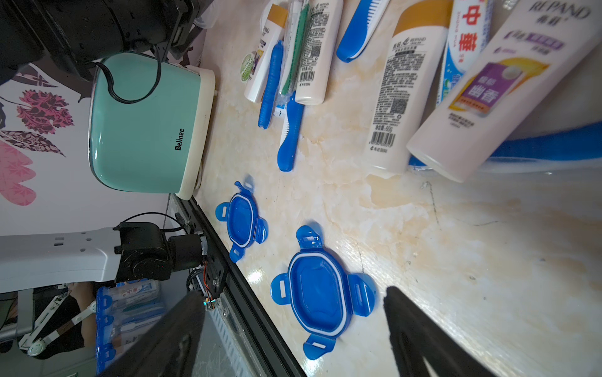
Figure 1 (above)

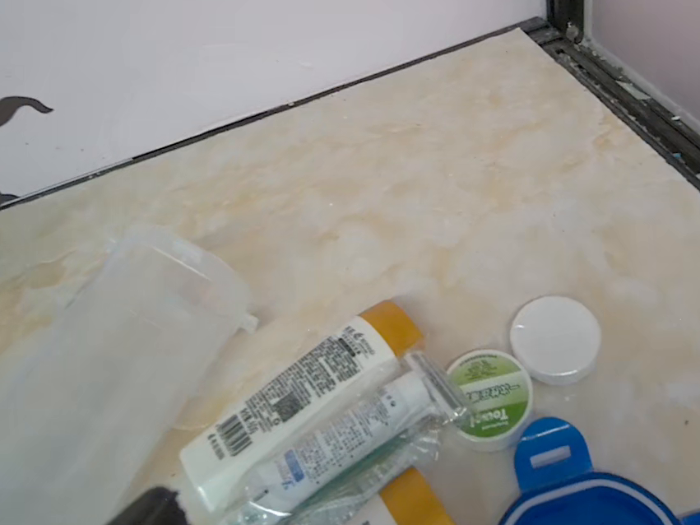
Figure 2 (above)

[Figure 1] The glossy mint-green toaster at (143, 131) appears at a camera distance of three hundred ninety-five millimetres.
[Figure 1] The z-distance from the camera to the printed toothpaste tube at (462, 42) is one hundred thirty-nine millimetres.
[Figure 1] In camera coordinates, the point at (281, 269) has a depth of two hundred eighty-three millimetres.
